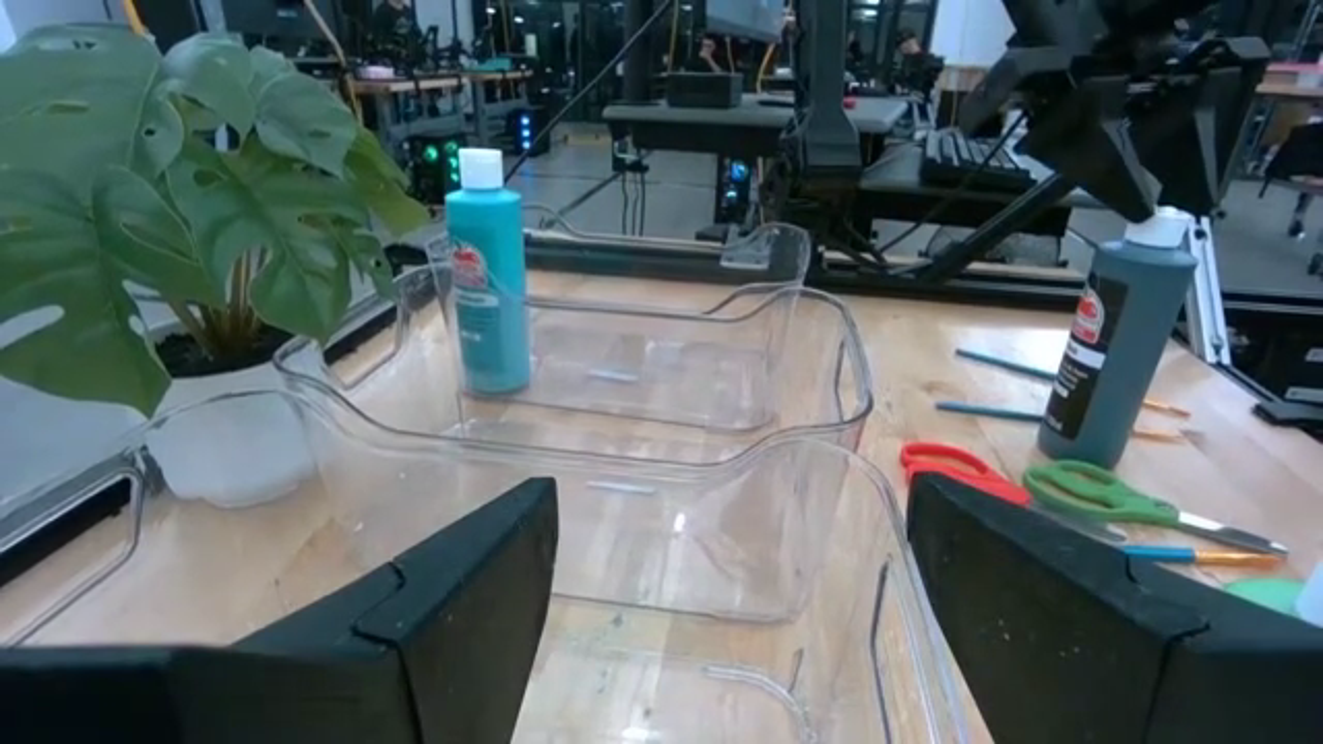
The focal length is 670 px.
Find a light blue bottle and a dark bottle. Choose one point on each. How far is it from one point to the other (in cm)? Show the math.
Light blue bottle: at (484, 218), depth ≈ 42.2 cm
Dark bottle: at (1142, 271), depth ≈ 36.7 cm
Gap across the image ≈ 38.0 cm
Depth gap = 42.2 - 36.7 = 5.5 cm
Straight-line distance = √(gap across the image² + depth gap²) = √(38.0² + 5.5²) = 38.4 cm
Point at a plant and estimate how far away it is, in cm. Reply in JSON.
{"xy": [228, 226], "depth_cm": 25.4}
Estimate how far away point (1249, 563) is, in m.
0.347
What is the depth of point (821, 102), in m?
0.663
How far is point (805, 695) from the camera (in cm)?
27.0
